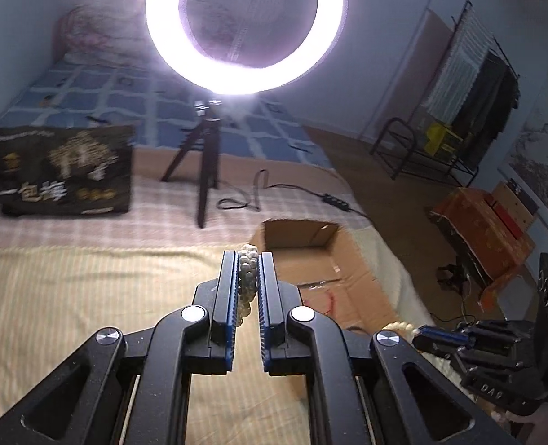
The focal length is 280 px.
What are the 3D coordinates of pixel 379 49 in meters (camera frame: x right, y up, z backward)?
(0.831, 1.252, -1.673)

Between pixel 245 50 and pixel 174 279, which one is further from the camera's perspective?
pixel 174 279

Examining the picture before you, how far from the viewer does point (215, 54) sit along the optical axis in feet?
0.995

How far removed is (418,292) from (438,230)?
74.0 cm

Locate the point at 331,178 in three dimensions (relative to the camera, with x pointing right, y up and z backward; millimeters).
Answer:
(164, 121, -765)

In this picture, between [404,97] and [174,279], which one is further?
[404,97]

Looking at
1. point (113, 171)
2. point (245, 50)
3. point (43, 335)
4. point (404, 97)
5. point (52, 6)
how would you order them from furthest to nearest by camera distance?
point (404, 97) → point (52, 6) → point (113, 171) → point (245, 50) → point (43, 335)

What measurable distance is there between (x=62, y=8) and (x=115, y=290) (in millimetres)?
1081

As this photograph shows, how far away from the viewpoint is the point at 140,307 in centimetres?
30.8

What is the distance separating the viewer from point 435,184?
2300 mm

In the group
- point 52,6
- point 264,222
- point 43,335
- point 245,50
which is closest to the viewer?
point 43,335

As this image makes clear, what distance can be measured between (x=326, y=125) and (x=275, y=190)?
167.6cm

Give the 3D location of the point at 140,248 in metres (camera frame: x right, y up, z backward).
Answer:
(-0.191, -0.041, -0.367)

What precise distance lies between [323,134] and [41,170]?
195.1 cm

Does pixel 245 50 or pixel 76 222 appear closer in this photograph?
pixel 245 50

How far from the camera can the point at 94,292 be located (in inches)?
11.39

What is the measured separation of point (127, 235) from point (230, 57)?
296 mm

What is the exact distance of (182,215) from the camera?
0.450m

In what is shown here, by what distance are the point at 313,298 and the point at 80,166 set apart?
39.9 cm

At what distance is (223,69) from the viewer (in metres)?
0.323

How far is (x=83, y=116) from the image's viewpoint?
1.768 ft

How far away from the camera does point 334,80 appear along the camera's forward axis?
179.3 centimetres

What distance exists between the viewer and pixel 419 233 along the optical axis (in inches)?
58.10
